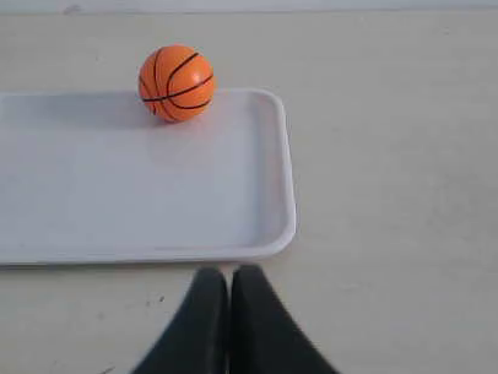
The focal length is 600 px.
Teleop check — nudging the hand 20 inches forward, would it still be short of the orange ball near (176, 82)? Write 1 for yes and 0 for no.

0

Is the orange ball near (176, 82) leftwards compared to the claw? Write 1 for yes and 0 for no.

1

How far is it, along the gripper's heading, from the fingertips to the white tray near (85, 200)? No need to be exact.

11 inches.

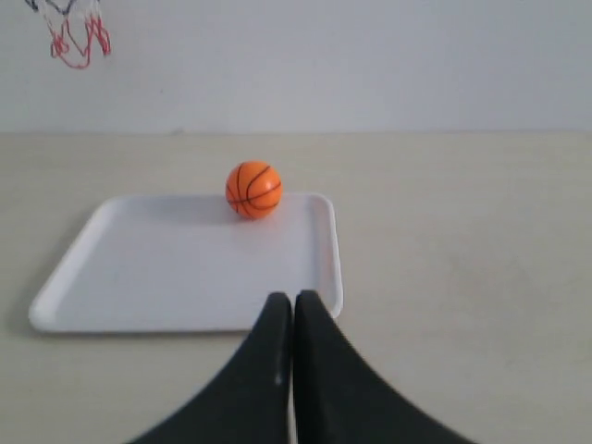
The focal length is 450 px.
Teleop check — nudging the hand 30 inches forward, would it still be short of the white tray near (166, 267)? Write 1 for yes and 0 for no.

0

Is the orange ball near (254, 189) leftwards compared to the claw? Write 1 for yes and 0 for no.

1

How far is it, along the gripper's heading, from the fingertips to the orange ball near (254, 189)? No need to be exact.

13 inches.

